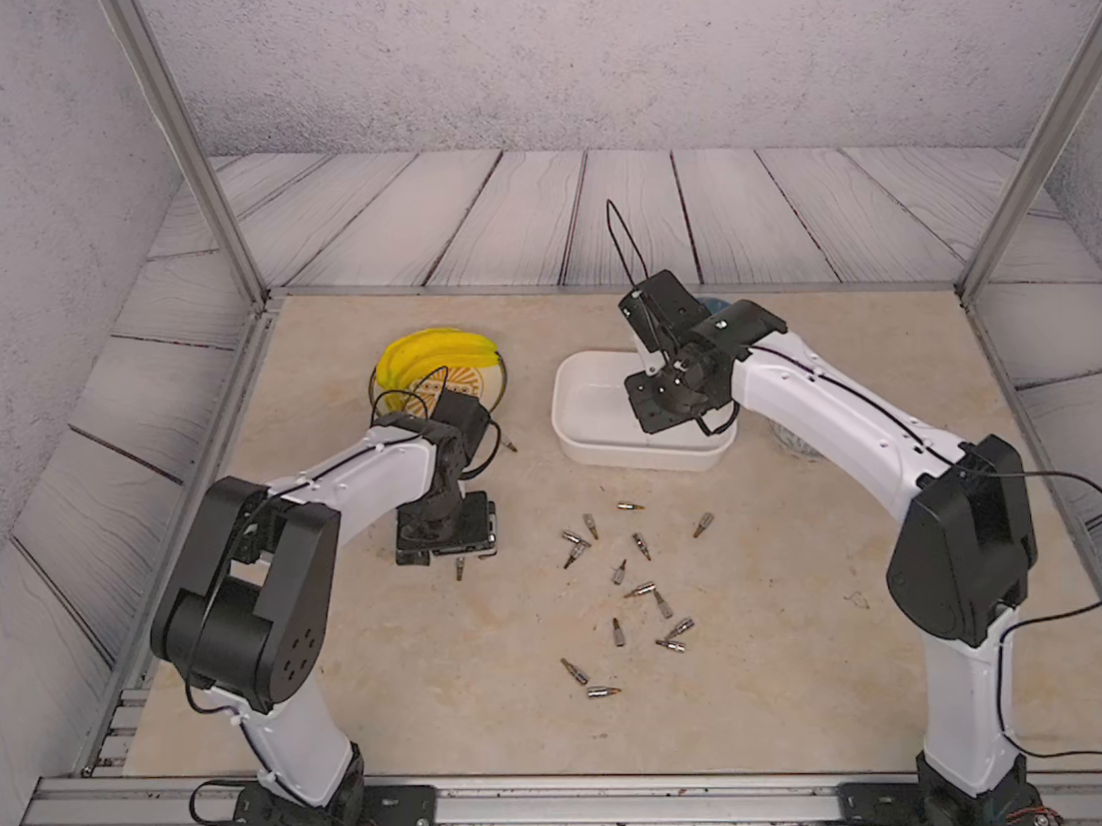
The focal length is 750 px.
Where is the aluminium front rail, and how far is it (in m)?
(488, 825), 0.757 m
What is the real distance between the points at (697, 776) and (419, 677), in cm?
31.7
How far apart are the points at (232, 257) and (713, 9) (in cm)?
80.0
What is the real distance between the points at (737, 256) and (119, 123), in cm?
88.8
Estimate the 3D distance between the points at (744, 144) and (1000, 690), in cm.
73.9
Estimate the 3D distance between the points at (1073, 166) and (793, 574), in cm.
67.0
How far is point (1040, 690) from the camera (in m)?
0.831
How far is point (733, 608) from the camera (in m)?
0.895
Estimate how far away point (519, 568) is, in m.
0.926
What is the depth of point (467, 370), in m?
1.118
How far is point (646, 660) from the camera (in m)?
0.855
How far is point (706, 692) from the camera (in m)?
0.835
